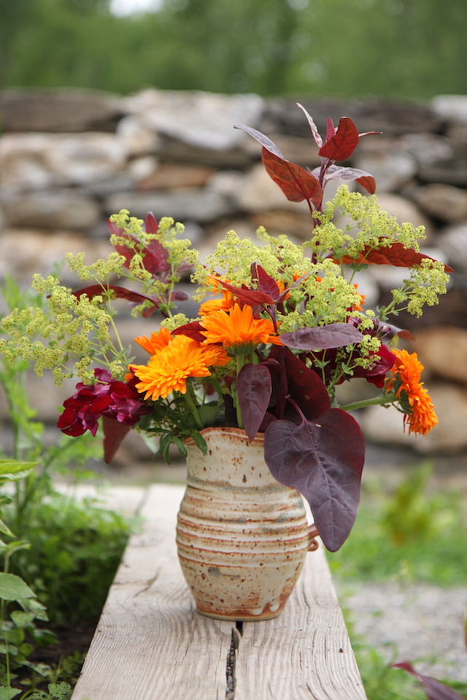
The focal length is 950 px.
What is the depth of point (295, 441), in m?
0.78
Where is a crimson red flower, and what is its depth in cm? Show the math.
Pixel: (101, 405)
Endpoints: (58, 418), (137, 393)
Apparent span = √((137 − 58)² + (418 − 393)²) = 83 px
Physical span ≈ 6.9 cm
Depth = focal length × physical span / apparent span = 950 × 6.9 / 83 = 79.0 cm
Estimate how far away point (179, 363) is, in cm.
78.1
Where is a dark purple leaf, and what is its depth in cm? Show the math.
Pixel: (321, 468)
Endpoints: (303, 421), (346, 538)
Apparent span = √((346 − 303)² + (538 − 421)²) = 125 px
Physical span ≈ 10.2 cm
Depth = focal length × physical span / apparent span = 950 × 10.2 / 125 = 77.5 cm
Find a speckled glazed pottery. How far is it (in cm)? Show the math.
Pixel: (239, 529)
Endpoints: (223, 427), (252, 620)
Apparent span = √((252 − 223)² + (620 − 427)²) = 195 px
Physical span ≈ 17.1 cm
Depth = focal length × physical span / apparent span = 950 × 17.1 / 195 = 83.3 cm
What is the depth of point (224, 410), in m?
0.88
